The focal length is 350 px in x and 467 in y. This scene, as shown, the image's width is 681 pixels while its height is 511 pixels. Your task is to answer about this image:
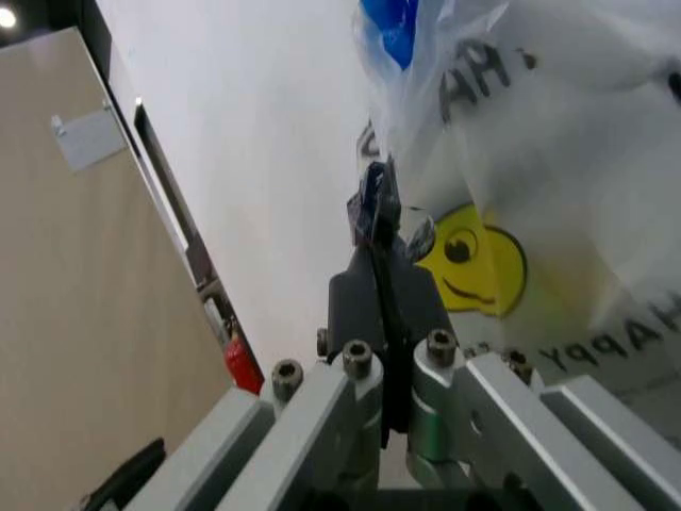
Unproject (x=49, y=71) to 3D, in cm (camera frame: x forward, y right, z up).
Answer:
(177.2, -149.3, 71.2)

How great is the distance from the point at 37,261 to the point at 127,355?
53.4 centimetres

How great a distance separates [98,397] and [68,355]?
215 millimetres

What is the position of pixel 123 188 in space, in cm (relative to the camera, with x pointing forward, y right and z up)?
(190.8, -119.0, 27.9)

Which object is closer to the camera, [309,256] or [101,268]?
[309,256]

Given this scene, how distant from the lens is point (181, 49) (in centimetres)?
67.8

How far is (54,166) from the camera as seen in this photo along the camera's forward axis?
1.745 meters

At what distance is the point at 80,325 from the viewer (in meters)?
1.743

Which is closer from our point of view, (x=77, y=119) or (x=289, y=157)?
(x=289, y=157)

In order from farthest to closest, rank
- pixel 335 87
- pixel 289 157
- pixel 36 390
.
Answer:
pixel 36 390 > pixel 289 157 > pixel 335 87

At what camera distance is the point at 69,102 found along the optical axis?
180.3 cm

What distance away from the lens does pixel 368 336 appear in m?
0.097

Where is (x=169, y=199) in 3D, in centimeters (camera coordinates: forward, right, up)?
(408.8, -199.8, 50.2)

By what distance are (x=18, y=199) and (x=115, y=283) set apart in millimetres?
506

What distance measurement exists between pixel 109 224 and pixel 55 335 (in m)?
0.481

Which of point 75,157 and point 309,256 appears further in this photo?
point 75,157

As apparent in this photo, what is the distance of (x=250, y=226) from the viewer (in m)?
0.730

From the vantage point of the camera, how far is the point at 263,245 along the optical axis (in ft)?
2.373

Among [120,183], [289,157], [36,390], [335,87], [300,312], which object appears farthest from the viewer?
[120,183]

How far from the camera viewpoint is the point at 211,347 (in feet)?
6.838

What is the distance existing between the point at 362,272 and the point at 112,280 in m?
2.107

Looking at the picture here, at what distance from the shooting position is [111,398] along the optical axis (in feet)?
5.876

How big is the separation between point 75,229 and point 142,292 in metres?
0.396
